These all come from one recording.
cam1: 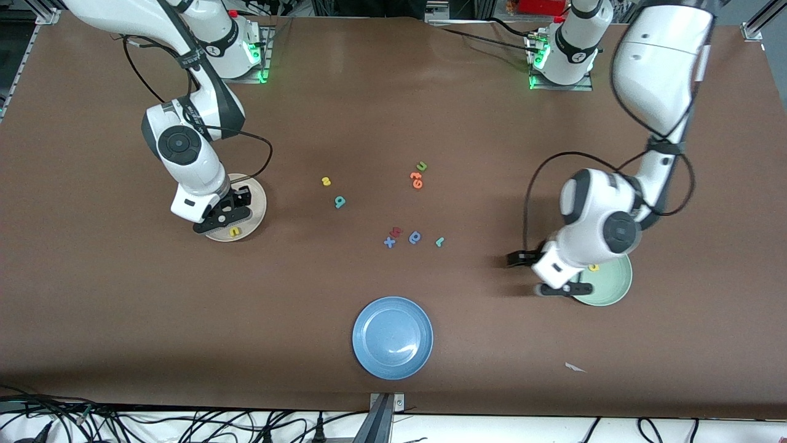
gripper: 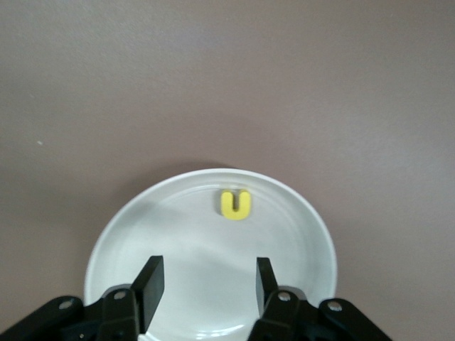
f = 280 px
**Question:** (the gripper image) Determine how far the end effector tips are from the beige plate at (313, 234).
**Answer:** 104 millimeters

